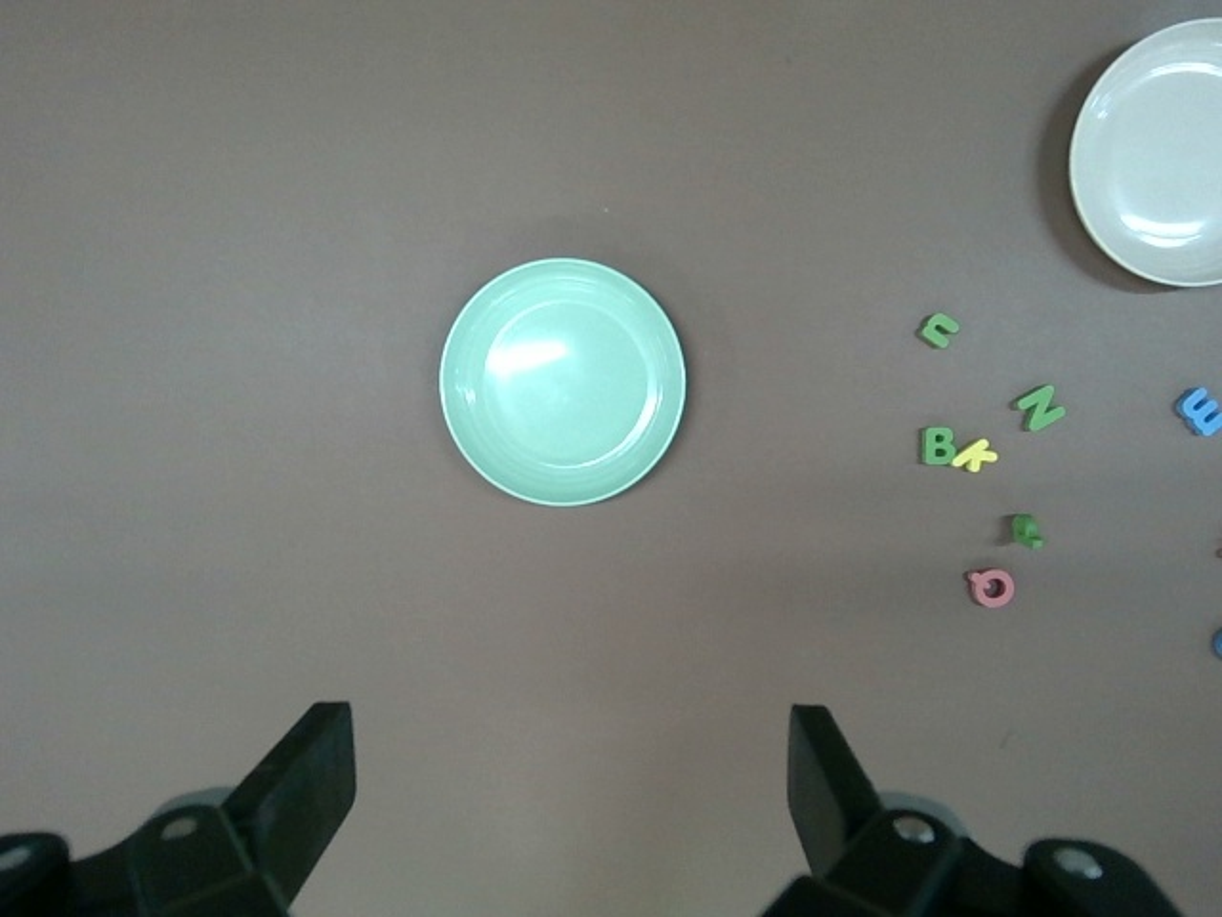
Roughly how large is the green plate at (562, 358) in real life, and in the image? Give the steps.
Actual size ≈ 20.0 cm
Edges: (475, 295), (650, 469)
Apparent size = √((650 − 475)² + (469 − 295)²) = 247 px
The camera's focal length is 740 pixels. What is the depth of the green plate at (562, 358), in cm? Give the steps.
Depth = focal length × actual size ÷ apparent size = 740 × 20.0 ÷ 247 = 59.9 cm
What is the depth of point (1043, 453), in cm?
61.7
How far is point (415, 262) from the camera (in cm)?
61.9
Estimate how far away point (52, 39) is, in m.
0.610
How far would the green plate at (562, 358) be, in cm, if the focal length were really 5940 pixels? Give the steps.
Depth = focal length × actual size ÷ apparent size = 5940 × 20.0 ÷ 247 = 481.0 cm
